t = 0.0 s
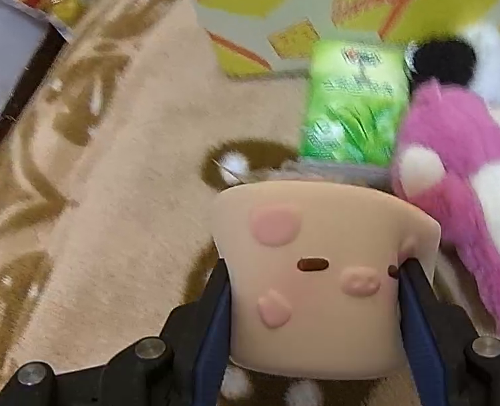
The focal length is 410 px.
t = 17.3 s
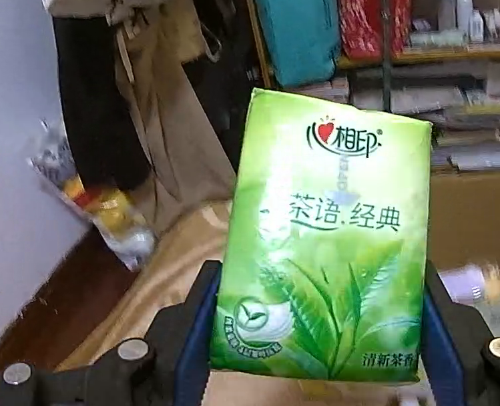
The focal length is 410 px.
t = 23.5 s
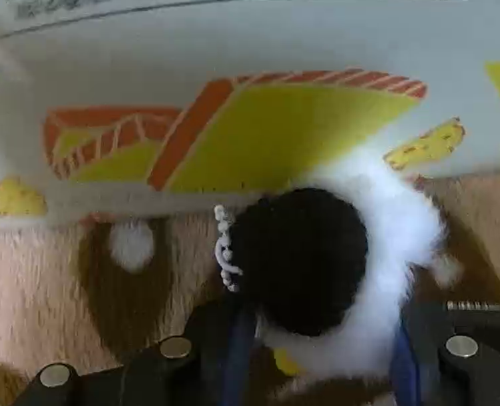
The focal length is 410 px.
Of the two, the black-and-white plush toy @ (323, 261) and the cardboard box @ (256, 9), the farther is the black-and-white plush toy.
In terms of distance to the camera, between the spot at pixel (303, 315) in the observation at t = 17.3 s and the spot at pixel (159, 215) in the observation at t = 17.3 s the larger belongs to the spot at pixel (159, 215) in the observation at t = 17.3 s.
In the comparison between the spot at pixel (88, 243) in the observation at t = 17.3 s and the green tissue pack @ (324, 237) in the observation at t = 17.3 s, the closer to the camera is the green tissue pack @ (324, 237) in the observation at t = 17.3 s.
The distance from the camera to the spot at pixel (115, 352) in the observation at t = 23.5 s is 126 millimeters.
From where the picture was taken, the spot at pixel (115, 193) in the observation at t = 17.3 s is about 1063 millimeters away.
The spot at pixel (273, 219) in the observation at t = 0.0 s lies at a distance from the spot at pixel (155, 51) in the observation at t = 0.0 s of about 250 millimeters.
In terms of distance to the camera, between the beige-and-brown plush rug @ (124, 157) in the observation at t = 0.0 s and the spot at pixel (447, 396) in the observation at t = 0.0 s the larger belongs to the beige-and-brown plush rug @ (124, 157) in the observation at t = 0.0 s.
